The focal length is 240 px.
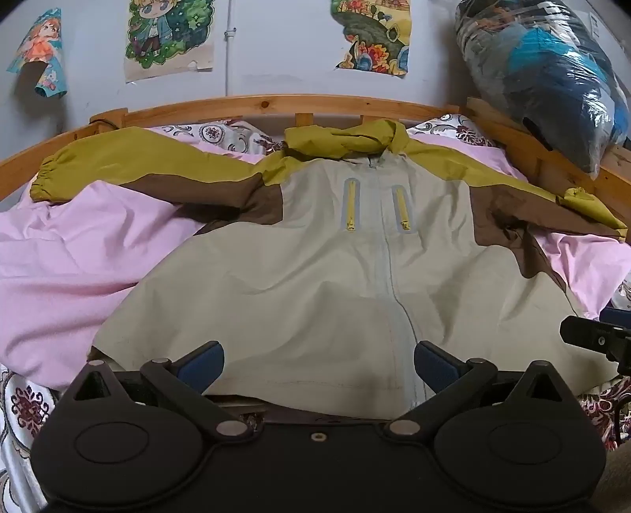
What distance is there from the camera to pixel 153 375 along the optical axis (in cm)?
7.1

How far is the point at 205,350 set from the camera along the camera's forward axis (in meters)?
0.109

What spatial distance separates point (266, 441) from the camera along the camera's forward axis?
0.048 metres

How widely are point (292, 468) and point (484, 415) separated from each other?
0.056 m

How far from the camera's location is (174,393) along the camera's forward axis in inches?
2.49

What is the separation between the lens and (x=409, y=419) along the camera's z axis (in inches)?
2.13

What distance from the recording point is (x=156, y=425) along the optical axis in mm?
45

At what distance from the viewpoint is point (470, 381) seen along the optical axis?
0.221 feet

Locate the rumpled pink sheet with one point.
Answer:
(59,276)

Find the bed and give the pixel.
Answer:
(276, 103)

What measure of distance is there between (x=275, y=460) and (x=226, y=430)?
0.017 metres

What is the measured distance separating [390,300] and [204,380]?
0.219 meters

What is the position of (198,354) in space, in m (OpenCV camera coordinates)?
(-0.056, 0.047, 0.103)

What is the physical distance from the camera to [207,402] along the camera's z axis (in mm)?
62

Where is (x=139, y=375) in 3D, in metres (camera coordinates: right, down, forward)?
(-0.074, 0.049, 0.075)

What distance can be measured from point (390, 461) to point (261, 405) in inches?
5.95
